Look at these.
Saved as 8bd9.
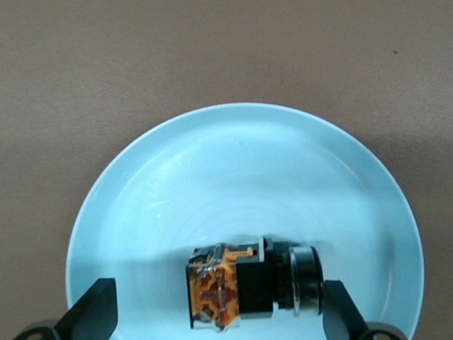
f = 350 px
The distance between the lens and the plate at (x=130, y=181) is 18.7 centimeters.
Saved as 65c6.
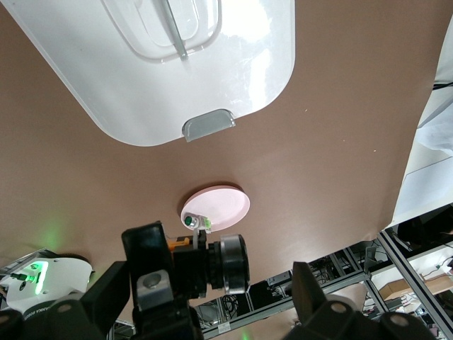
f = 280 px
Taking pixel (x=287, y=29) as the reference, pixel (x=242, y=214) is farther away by 47.8 centimeters.
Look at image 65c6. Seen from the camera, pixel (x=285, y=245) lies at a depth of 101.6 centimeters.
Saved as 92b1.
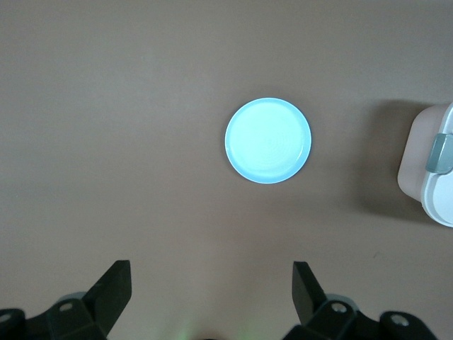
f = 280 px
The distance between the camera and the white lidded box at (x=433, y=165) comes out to 45.0 centimeters.
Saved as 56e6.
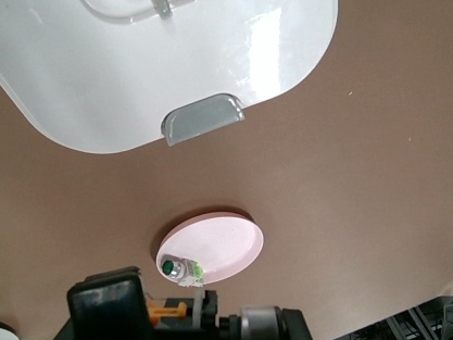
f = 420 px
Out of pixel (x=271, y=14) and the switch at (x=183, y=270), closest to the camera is pixel (x=271, y=14).
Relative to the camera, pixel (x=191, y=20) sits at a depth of 27.3 centimeters.
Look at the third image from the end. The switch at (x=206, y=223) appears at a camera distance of 73.8 centimeters.
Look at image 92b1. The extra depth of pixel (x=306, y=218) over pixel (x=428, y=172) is 17.9 centimeters.
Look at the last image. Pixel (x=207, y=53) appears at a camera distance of 29.1 centimeters.
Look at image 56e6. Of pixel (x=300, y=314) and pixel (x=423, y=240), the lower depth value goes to pixel (x=300, y=314).
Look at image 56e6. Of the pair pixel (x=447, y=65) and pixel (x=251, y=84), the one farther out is pixel (x=447, y=65).
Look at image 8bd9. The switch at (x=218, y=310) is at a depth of 17.2 centimeters.
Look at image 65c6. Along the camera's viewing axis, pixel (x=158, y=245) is 14.9 centimeters out.
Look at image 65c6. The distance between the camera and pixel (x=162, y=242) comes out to 15.0 centimeters.
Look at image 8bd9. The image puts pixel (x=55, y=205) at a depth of 20.0 centimeters.
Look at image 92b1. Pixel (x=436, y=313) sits 65.6 centimeters from the camera.
